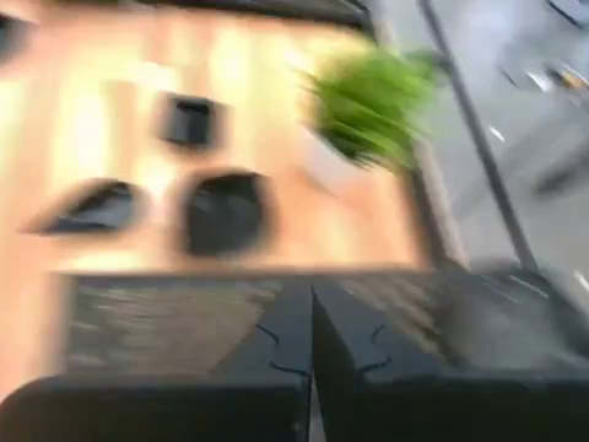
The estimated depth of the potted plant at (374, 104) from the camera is 12.9 inches.
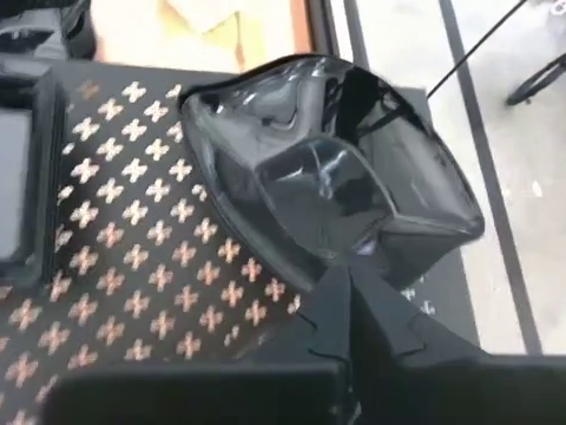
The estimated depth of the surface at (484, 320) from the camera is 48.6 inches.
